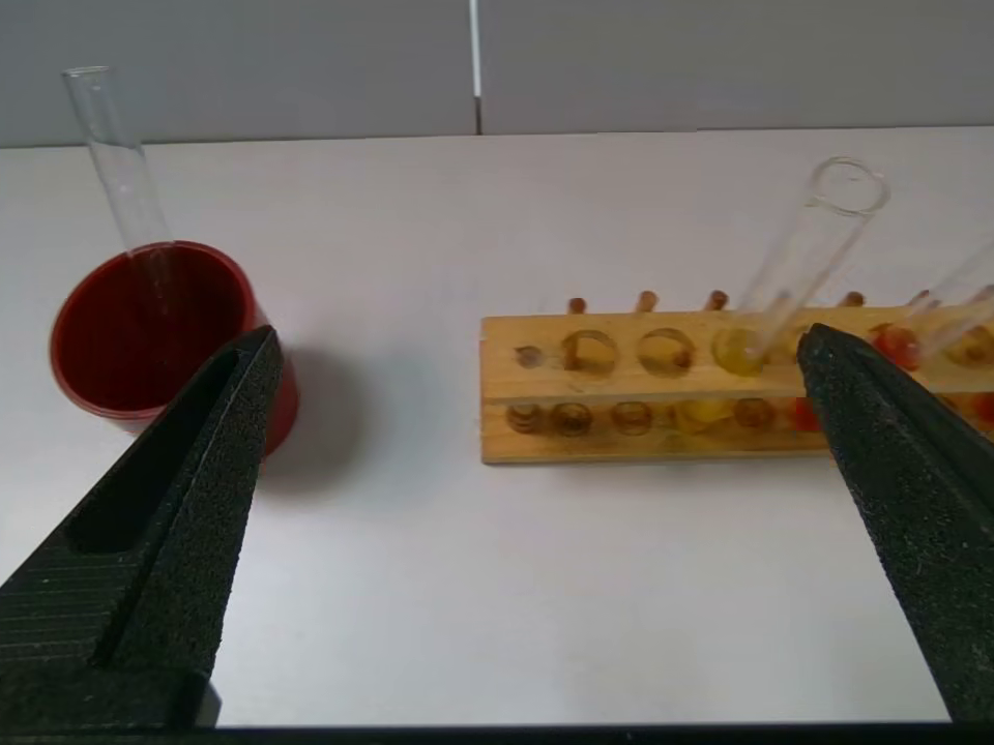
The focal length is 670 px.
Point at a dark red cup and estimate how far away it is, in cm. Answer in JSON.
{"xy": [137, 334], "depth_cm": 30.8}
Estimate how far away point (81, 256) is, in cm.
39.5
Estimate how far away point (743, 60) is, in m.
0.376
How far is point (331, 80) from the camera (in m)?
0.388
